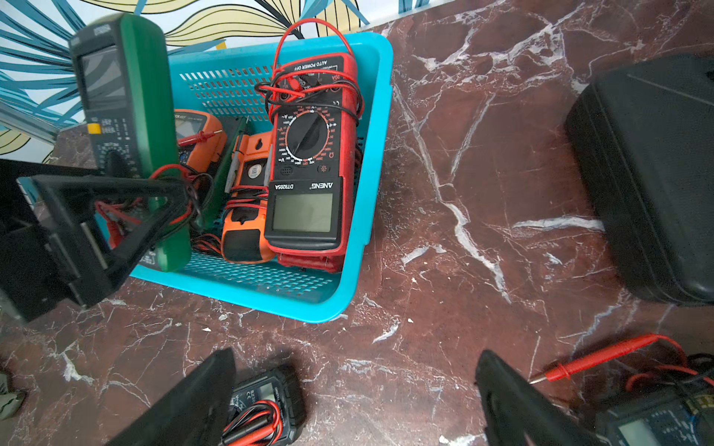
[request] To get the teal basket at x=214, y=78 over to the red probe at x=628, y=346, would it have to move closer to the camera or farther from the camera?
[reply] closer
[request] If the orange multimeter at x=244, y=243 had to go to where the red probe at x=628, y=346 is, what would the move be in the camera's left/right, up/down and forward/back directions? In centimetres, please.
[reply] 35.7 to the right, 7.1 down, 8.9 back
[request] If the robot picked up the teal basket at x=214, y=78 and carried it over to the red probe, would it move up or down in the image?
[reply] down
[request] Keeping the teal basket at x=214, y=78 fixed, does the gripper need to slide rightward to come in line with it?
[reply] no
